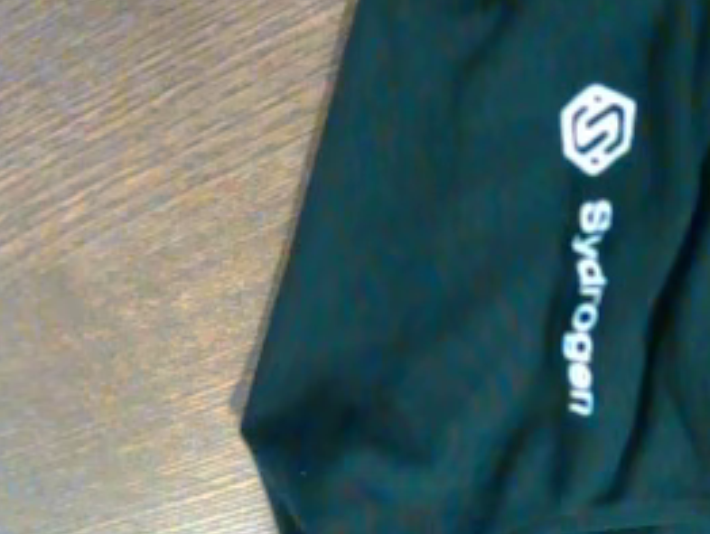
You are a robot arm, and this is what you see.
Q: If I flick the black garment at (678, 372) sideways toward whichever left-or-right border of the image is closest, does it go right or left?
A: Right
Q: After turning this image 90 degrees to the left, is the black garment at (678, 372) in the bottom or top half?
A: Top
